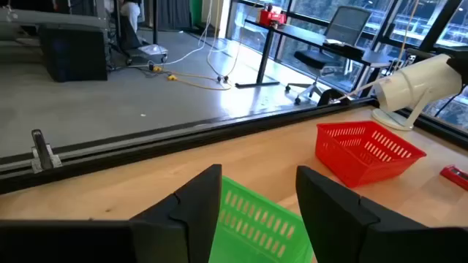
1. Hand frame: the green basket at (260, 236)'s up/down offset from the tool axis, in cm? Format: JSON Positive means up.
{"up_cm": -12.7}
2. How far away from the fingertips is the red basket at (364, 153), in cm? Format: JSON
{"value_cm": 42.1}
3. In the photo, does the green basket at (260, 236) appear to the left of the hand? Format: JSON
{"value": false}
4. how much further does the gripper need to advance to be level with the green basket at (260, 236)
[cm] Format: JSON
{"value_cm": 9.6}
